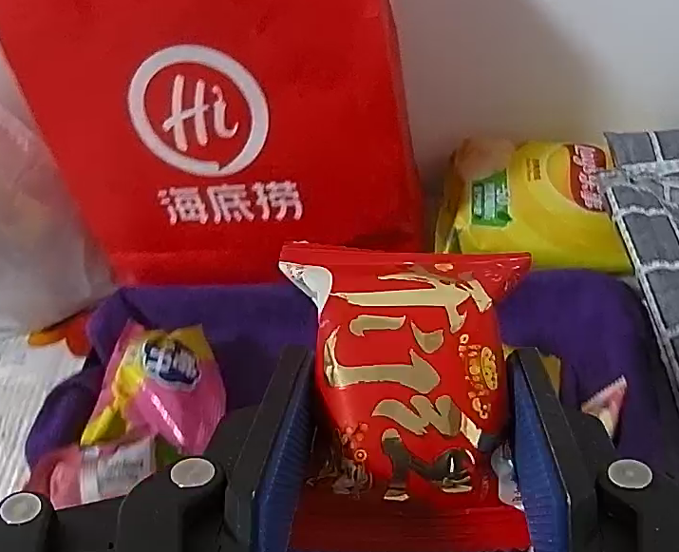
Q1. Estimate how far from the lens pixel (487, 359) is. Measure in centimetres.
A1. 11

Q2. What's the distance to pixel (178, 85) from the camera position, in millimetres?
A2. 298

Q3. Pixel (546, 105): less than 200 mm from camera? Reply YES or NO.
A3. NO.

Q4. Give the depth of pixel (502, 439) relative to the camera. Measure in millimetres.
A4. 101

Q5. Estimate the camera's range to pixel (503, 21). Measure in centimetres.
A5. 37

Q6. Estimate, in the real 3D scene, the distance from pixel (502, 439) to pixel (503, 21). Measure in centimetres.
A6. 34

